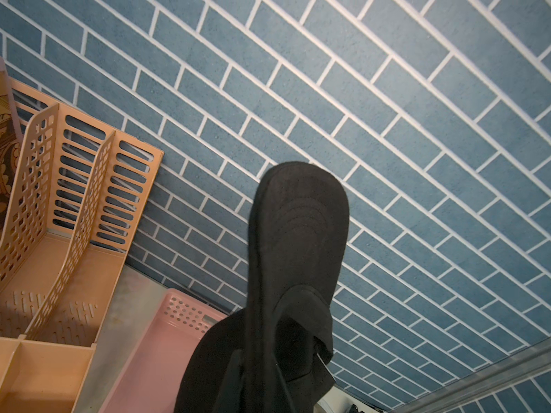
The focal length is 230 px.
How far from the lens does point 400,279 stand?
49.5 cm

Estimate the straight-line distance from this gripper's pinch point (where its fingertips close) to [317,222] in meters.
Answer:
0.076

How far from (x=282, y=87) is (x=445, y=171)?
0.951 ft

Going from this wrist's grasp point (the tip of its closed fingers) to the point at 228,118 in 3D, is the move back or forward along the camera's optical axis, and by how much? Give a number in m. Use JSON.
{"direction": "forward", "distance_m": 0.285}

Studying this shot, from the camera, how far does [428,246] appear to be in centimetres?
46.1

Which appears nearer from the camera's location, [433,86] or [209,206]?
[433,86]

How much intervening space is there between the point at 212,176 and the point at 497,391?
2.512 ft

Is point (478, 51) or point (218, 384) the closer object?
point (218, 384)

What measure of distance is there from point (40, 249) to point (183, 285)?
0.964ft

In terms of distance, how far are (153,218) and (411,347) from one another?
2.137 ft

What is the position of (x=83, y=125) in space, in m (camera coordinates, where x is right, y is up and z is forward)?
(-0.332, 0.131, 0.377)

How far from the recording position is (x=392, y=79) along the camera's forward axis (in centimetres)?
35.5

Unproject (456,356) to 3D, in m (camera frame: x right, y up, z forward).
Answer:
(0.419, -0.328, 0.564)

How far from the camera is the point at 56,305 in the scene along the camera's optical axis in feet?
1.195

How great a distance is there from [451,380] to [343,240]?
69.1 centimetres

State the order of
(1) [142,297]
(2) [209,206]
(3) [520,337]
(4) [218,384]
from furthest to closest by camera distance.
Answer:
(3) [520,337] > (1) [142,297] > (2) [209,206] > (4) [218,384]

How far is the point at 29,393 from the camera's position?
0.888ft

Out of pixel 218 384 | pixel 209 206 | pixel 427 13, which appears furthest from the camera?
pixel 209 206

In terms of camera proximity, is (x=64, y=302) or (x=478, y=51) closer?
(x=478, y=51)

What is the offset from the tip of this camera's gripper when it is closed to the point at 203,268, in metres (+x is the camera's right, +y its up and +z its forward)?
(-0.159, -0.080, 0.422)

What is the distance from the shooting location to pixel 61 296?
378 millimetres

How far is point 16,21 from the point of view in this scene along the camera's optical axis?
31.0 cm

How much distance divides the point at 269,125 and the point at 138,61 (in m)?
0.215

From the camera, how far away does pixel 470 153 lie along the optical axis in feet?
1.290

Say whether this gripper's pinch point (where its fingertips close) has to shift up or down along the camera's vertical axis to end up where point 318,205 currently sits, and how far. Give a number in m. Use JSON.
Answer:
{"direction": "up", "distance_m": 0.056}

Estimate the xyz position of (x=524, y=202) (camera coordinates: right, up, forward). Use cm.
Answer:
(39.9, 0.4, 41.8)

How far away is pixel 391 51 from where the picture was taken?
1.118 ft
